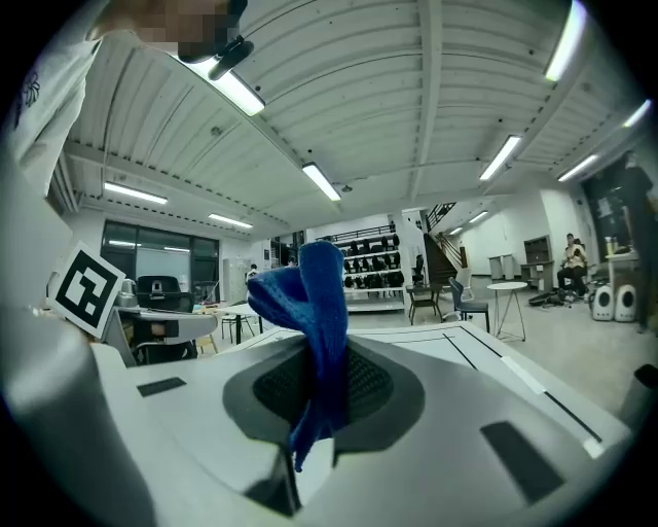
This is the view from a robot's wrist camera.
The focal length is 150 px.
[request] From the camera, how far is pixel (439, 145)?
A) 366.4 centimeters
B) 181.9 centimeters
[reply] B
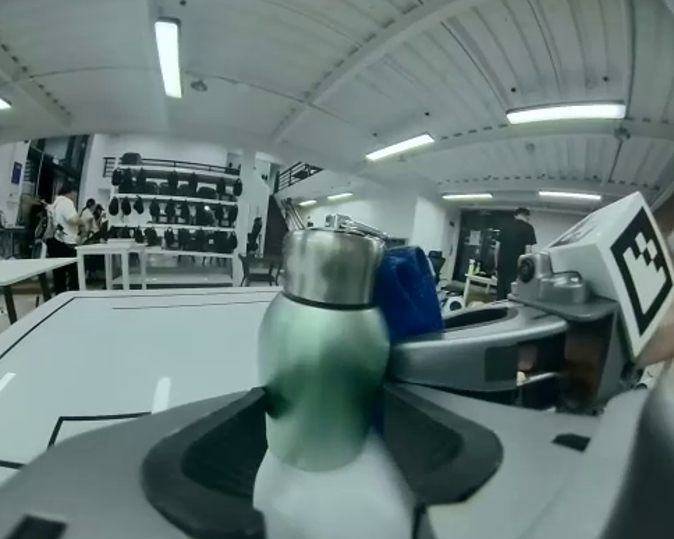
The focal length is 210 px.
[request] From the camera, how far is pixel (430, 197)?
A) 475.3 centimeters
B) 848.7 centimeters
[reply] A
